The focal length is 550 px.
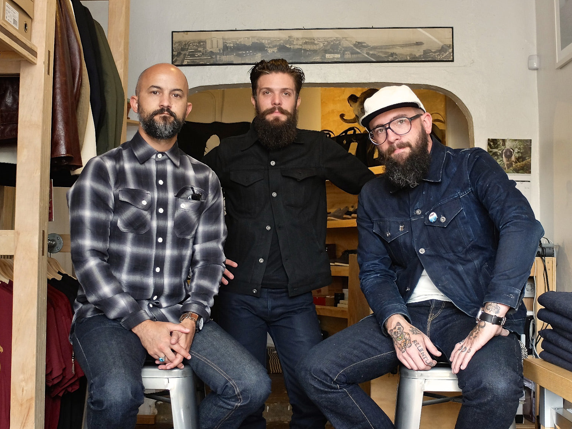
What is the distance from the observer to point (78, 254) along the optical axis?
1973mm

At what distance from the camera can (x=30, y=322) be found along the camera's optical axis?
1825 mm

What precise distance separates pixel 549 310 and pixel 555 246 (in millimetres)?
1887

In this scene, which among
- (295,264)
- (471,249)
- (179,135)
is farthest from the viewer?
(179,135)

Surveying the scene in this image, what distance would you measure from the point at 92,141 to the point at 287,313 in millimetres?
1148

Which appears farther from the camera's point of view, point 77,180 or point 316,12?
point 316,12

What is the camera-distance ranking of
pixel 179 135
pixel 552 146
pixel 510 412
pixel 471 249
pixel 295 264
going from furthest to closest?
pixel 179 135
pixel 552 146
pixel 295 264
pixel 471 249
pixel 510 412

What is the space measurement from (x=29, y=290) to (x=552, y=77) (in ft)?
10.2

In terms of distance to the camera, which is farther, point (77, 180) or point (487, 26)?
point (487, 26)

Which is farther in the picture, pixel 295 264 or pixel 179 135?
pixel 179 135

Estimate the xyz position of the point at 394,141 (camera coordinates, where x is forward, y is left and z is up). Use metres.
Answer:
(2.23, -0.44, 0.30)

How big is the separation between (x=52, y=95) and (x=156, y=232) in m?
0.67

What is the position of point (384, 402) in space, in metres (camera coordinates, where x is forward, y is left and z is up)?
(2.48, -0.45, -0.85)

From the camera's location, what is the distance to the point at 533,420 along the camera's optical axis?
3.23 metres

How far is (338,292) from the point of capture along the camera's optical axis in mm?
5249

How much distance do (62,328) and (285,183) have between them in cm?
113

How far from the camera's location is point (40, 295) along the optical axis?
1.86 meters

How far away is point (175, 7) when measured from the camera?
146 inches

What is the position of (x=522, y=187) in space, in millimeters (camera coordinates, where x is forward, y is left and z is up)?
(3541, -1532, 175)

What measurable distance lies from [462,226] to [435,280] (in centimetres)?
23

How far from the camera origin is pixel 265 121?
2529 millimetres

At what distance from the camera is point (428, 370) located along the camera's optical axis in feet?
5.92

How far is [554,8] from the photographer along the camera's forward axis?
10.8 ft
